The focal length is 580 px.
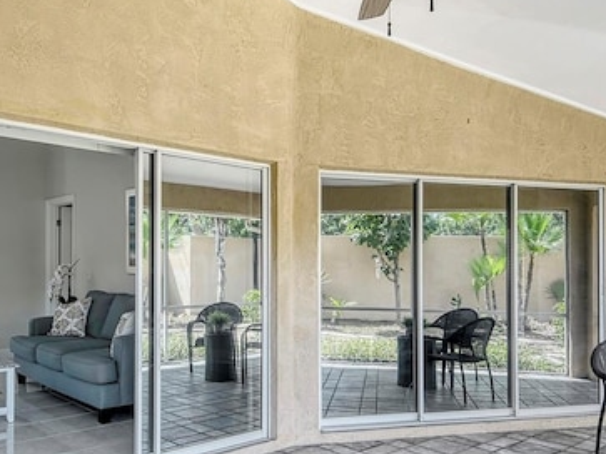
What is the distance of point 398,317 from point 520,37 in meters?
2.44

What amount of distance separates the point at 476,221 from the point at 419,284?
0.82m

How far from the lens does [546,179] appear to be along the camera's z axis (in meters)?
5.35

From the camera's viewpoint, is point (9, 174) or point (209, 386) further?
point (9, 174)

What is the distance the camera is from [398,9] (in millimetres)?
4280

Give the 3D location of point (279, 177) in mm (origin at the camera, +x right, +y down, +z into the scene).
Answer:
(-181, -371, 4463)

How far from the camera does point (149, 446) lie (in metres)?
3.80

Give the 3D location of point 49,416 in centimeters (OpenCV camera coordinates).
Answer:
(-224, 168, 499)

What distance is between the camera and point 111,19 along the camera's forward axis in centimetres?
356

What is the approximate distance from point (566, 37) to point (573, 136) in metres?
1.34

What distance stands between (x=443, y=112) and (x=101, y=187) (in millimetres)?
4636

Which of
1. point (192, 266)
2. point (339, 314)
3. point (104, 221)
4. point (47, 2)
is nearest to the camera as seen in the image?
point (47, 2)

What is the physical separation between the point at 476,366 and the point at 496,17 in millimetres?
2939

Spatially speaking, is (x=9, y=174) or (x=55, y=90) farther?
(x=9, y=174)

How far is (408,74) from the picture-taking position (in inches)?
194

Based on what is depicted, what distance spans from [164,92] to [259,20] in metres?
1.03

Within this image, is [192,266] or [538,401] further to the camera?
[538,401]

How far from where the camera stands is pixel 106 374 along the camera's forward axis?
474 centimetres

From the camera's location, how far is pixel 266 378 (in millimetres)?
4413

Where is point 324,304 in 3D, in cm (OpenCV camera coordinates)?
(18, 65, 481)

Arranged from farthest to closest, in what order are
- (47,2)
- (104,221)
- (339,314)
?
(104,221), (339,314), (47,2)

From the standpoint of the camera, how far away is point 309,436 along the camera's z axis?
14.9 feet

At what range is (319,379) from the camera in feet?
15.2
